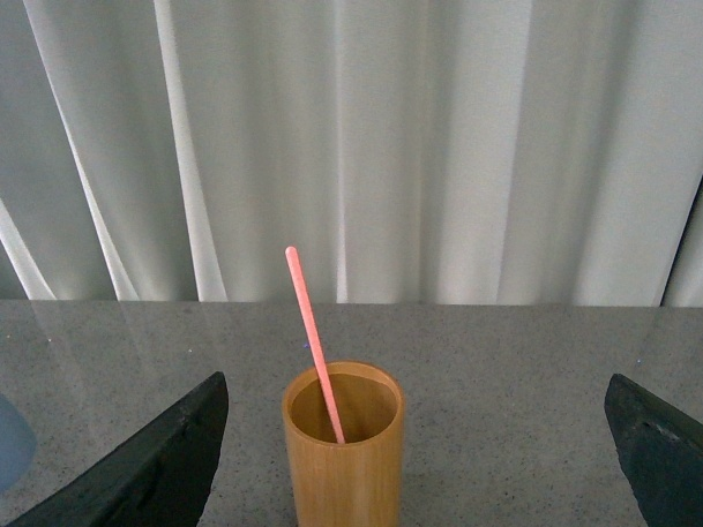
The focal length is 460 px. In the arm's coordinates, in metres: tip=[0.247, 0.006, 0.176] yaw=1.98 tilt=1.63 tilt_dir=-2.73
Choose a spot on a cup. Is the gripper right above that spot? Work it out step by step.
Cup: pixel (344, 483)
Going straight down, the gripper lands: below the image
Error right in the image ≈ -0.030 m
Error up in the image ≈ 0.122 m
Image right, in the arm's axes = (cos(yaw), sin(yaw)) = (cos(1.98), sin(1.98)) = (-0.398, 0.917)
Image up, in the arm's axes = (-sin(yaw), cos(yaw)) = (-0.917, -0.398)
Move = error right × image right + error up × image up = -0.030 × (-0.398, 0.917) + 0.122 × (-0.917, -0.398) = (-0.100, -0.076) m
Goal = tip + move = (0.247, 0.006) + (-0.100, -0.076) = (0.147, -0.070) m
Distance to move = √((-0.100)² + (-0.076)²) = 0.126 m
Lined up (within 0.02 m)? 0.126 ≥ 0.02, so no
